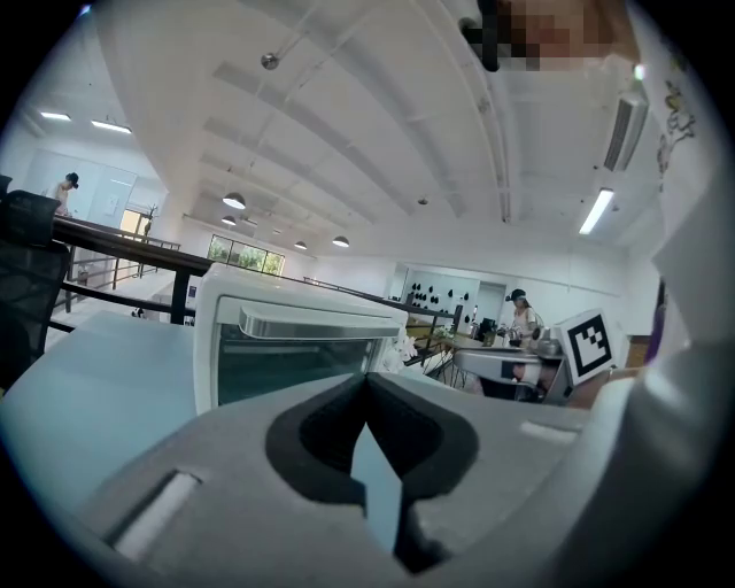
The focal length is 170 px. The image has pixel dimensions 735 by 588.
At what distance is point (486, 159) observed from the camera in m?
2.08

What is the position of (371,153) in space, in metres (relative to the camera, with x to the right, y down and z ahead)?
(0.101, -2.603, 2.750)

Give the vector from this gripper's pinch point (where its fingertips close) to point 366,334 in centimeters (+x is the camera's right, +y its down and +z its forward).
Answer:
(-0.7, 1.5, 15.5)

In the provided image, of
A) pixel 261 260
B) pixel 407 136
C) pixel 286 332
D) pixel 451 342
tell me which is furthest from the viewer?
pixel 261 260

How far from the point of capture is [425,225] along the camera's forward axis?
13.980 ft

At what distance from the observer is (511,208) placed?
273.3 centimetres

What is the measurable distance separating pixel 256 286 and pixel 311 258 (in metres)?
6.04

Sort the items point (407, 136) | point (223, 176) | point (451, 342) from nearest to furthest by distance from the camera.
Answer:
point (451, 342), point (407, 136), point (223, 176)

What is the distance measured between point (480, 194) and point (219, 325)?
4.21 metres

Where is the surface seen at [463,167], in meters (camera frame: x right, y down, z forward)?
(1.729, -2.208, 2.441)

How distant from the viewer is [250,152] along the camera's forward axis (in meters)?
2.54

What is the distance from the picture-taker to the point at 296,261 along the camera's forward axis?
18.965ft

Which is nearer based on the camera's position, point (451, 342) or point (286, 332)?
point (286, 332)

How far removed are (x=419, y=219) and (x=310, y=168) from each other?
301.4 centimetres

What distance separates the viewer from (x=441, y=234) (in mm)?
4016

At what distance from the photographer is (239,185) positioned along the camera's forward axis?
356.6 cm

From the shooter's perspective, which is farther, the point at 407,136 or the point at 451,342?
the point at 407,136

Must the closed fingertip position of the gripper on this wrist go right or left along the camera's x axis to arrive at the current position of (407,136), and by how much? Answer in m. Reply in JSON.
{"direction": "right", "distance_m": 0.634}

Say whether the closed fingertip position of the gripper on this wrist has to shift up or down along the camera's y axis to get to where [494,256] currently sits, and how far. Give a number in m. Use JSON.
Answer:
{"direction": "up", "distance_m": 0.815}

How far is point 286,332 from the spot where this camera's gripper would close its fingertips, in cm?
10.7

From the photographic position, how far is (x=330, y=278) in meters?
5.70

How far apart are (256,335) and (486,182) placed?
396.0 cm

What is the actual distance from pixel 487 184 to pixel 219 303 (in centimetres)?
403.2

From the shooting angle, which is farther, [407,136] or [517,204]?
[517,204]

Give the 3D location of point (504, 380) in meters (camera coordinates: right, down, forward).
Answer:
(0.154, 0.100, 0.149)

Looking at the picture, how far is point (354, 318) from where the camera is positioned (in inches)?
11.80

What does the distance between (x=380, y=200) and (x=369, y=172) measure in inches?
40.72
